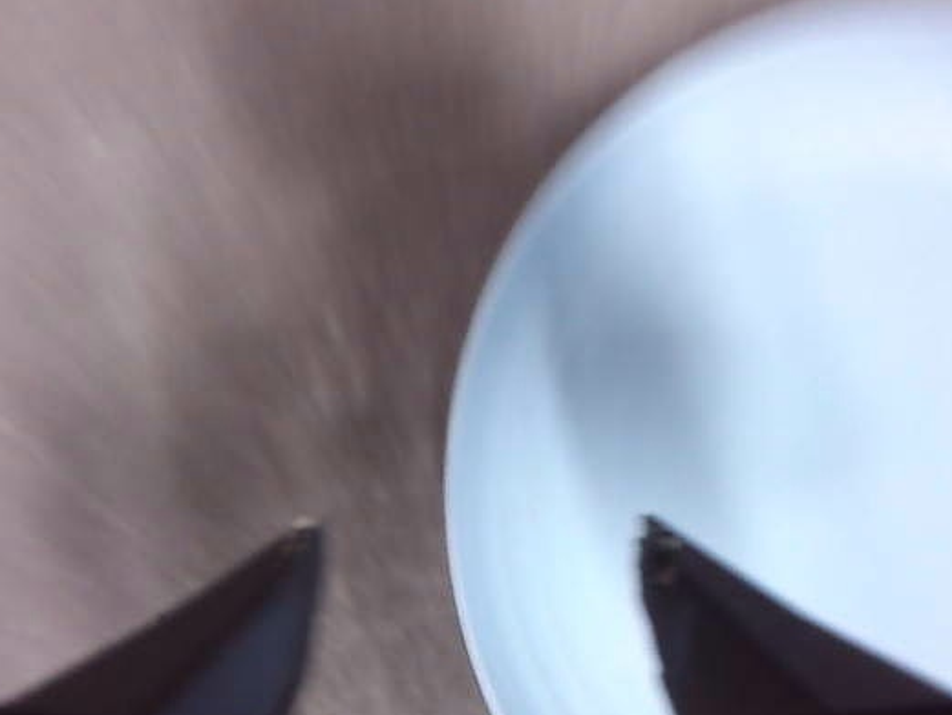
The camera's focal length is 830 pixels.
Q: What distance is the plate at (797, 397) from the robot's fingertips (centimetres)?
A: approximately 11 centimeters
